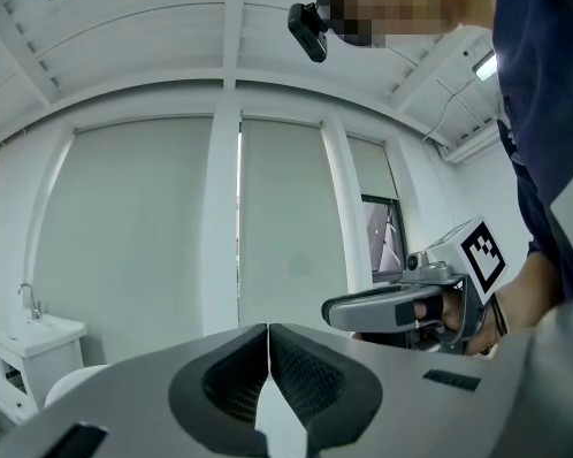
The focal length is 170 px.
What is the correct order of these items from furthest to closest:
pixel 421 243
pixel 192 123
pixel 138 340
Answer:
pixel 421 243 → pixel 192 123 → pixel 138 340

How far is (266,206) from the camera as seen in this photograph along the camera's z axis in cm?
122.8

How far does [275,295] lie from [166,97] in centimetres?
179.8

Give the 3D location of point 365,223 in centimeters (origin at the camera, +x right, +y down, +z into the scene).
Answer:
(57.6, -4.1, 123.7)

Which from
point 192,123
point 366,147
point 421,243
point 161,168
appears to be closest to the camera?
point 161,168

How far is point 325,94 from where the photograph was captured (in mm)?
1503

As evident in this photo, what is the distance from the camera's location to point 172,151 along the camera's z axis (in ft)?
3.704

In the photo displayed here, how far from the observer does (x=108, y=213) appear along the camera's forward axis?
867 millimetres

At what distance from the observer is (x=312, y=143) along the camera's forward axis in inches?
60.01

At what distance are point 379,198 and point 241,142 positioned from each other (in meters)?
1.378

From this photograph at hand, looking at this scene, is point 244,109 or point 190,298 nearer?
point 190,298

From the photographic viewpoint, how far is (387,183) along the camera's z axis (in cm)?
171.4

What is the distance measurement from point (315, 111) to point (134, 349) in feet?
7.691

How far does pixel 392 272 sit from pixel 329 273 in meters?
0.781

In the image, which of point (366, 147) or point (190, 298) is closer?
point (190, 298)

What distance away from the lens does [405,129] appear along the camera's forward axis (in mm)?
1852

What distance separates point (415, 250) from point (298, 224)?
124.5 cm

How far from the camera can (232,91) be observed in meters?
1.240

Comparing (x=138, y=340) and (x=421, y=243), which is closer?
(x=138, y=340)

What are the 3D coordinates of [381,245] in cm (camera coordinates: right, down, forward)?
(99.0, 16.4, 172.2)

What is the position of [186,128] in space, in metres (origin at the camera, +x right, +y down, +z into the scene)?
(-0.813, -0.872, 1.218)

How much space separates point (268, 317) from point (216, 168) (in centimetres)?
104.2

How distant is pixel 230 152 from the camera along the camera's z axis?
44.73 inches
